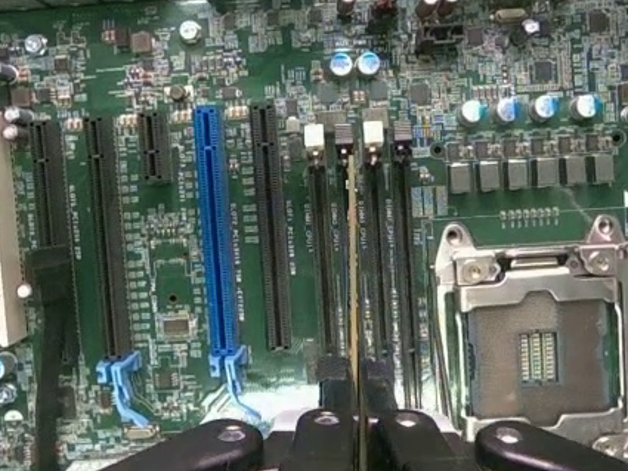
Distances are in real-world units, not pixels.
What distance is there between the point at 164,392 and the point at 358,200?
0.10 meters

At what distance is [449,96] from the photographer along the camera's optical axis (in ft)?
0.70

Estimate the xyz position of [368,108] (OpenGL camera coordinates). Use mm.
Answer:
(20, 47, -211)

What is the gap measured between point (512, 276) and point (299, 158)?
0.09 metres

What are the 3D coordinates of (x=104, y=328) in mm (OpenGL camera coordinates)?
(-79, -35, -221)

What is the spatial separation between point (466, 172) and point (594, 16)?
7.6cm

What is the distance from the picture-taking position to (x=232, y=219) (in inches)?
8.71

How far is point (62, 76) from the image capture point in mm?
217

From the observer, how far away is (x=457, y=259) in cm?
21.5

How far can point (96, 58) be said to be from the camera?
0.710 ft

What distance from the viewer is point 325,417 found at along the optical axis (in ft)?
0.38

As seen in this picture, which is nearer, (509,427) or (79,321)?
(509,427)

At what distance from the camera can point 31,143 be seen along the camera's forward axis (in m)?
0.21

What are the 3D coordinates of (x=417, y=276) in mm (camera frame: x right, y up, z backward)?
(39, -15, -221)

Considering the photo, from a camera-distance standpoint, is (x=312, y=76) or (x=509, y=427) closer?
(x=509, y=427)

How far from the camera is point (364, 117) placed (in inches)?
8.33

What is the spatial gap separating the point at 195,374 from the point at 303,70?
0.12 metres

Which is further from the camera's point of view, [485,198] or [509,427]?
[485,198]

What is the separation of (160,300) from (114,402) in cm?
4.4

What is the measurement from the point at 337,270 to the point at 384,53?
0.08 m

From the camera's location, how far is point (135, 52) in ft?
0.70
